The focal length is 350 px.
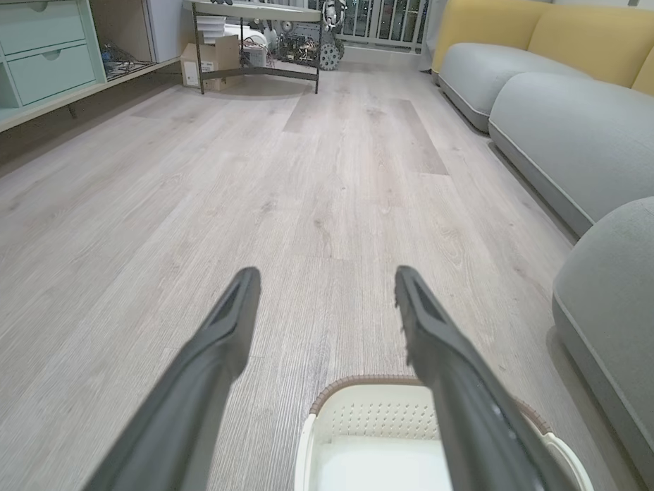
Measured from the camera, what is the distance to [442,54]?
2688 mm

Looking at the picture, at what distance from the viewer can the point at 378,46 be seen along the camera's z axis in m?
3.60

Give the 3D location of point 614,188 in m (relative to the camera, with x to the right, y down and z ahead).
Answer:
(0.731, -0.144, 0.831)

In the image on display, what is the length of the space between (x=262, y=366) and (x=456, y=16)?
2.93m

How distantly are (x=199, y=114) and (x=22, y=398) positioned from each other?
4.914 ft

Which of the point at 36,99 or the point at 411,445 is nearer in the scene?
the point at 411,445

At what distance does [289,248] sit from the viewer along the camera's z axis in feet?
2.96

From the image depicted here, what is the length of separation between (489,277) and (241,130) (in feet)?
4.10

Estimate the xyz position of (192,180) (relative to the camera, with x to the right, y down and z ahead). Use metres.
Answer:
(-0.452, -0.218, 1.158)

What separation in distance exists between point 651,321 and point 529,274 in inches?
17.70

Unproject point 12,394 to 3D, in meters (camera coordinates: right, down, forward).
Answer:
(-0.509, 0.242, 0.549)

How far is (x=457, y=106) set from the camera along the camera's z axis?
215.5cm

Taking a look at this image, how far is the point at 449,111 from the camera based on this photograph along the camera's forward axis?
217.1cm

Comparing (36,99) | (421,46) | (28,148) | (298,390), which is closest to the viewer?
(298,390)

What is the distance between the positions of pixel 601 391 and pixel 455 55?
2.39 meters

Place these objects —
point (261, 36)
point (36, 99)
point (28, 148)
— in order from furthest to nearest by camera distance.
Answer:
point (261, 36)
point (28, 148)
point (36, 99)

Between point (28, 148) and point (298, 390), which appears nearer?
point (298, 390)

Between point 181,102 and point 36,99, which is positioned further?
point 181,102

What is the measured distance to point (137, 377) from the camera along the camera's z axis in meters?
0.59

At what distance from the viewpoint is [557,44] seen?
2.06 m

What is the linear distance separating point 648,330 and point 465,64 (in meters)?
2.06

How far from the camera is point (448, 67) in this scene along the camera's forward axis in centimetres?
240.3

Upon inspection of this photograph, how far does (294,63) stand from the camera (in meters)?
3.07
